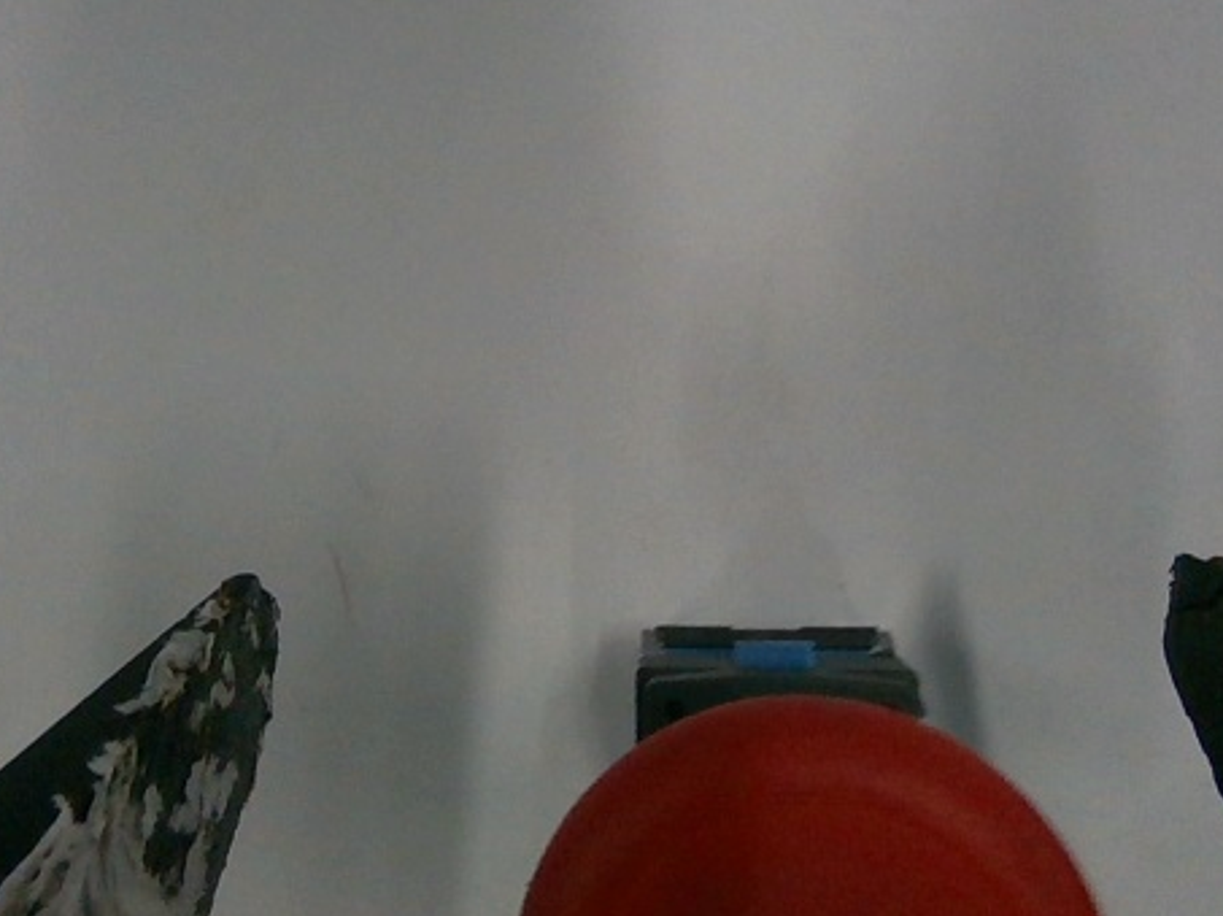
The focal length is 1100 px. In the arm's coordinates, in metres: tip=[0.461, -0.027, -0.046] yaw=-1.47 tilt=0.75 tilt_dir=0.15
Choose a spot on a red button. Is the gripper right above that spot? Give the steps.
Red button: pixel (813, 838)
Spot straight below the gripper: (723, 608)
Error right in the image ≈ 0.005 m
Error up in the image ≈ -0.016 m
Image right, in the arm's axes = (cos(yaw), sin(yaw)) = (cos(-1.47), sin(-1.47)) = (0.101, -0.995)
Image up, in the arm's axes = (-sin(yaw), cos(yaw)) = (0.995, 0.101)
Move = error right × image right + error up × image up = 0.005 × (0.101, -0.995) + (-0.016) × (0.995, 0.101) = (-0.015, -0.007) m
Goal = tip + move = (0.461, -0.027) + (-0.015, -0.007) = (0.446, -0.034) m
Length of the move = √((-0.015)² + (-0.007)²) = 0.017 m
Lined up (within 0.02 m)? 0.017 < 0.02, so yes
